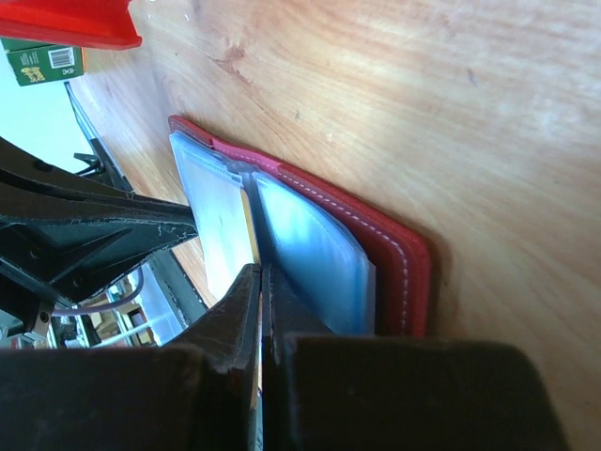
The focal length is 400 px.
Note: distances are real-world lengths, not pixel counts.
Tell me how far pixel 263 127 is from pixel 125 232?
0.357 ft

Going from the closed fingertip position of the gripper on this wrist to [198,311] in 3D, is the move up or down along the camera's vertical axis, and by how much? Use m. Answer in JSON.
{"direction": "down", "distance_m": 0.054}

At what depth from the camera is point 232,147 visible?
0.477ft

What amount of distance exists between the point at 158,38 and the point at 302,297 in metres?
0.140

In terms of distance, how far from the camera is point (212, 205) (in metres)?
0.171

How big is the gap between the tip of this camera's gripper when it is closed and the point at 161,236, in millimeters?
77

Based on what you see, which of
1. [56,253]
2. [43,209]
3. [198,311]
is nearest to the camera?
[43,209]

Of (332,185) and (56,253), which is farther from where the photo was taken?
(56,253)

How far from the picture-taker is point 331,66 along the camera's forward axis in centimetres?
9.1

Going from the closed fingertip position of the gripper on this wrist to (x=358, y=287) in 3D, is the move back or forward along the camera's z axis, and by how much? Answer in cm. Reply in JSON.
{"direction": "back", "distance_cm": 4.9}

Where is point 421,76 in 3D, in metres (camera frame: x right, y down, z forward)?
(0.021, -0.026, 0.073)

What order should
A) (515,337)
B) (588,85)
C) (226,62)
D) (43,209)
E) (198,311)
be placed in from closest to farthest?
(588,85)
(515,337)
(226,62)
(43,209)
(198,311)

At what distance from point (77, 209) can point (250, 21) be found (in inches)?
4.80

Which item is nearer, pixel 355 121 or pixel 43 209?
pixel 355 121

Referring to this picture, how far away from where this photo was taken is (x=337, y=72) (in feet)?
0.295

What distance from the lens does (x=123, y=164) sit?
41.3 cm

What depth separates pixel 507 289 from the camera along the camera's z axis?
75 mm

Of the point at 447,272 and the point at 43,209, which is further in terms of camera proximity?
the point at 43,209

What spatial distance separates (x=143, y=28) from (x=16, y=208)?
0.106 m

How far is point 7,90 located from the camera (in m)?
0.598

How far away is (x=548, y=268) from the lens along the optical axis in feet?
0.219

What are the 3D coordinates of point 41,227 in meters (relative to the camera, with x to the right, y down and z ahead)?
(-0.123, 0.001, 0.179)

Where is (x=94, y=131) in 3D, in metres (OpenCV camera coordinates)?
(-0.291, -0.133, 0.539)

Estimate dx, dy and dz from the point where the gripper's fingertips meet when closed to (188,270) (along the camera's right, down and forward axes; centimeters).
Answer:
(-7.0, 1.9, 17.2)

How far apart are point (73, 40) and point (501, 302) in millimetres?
123

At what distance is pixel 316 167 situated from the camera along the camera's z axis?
111mm
